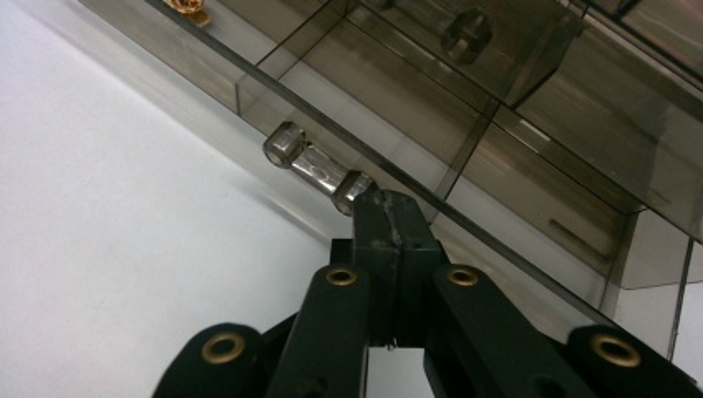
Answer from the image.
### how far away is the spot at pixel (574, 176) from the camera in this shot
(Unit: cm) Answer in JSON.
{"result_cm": 15.1}

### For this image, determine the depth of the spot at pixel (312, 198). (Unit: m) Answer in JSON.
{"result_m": 0.122}

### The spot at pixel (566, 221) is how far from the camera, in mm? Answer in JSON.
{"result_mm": 144}

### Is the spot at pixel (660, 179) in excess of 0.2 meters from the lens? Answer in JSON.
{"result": false}

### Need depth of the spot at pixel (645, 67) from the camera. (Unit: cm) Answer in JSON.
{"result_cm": 8.1}

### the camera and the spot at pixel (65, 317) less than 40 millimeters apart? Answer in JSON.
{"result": false}

